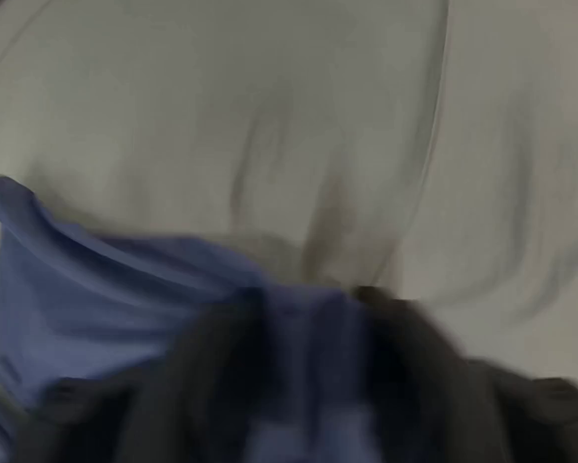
The camera's distance to point (338,113) comes out to 13.0cm.
Comparing point (545,216) with point (309,30), the nearer to the camera is point (545,216).
Looking through the camera, point (476,237) is about 11.3cm away.
The camera is separated from point (116,142) by 13.8cm.
Between point (234,205) and point (312,12), the one closer to the camera is point (234,205).
The segment joining point (545,216) and point (476,237) has a length of 5.1cm.
